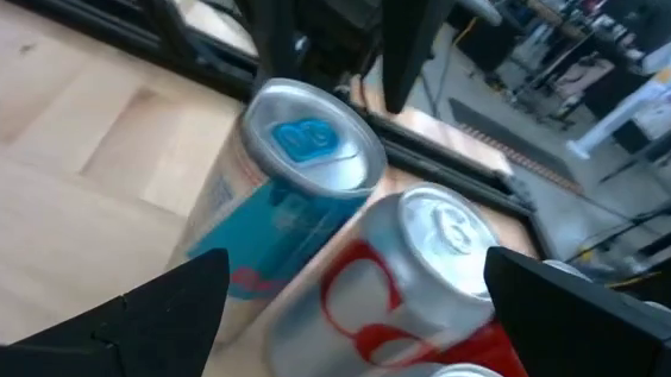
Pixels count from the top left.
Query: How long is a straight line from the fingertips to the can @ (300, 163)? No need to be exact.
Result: Around 4 cm.
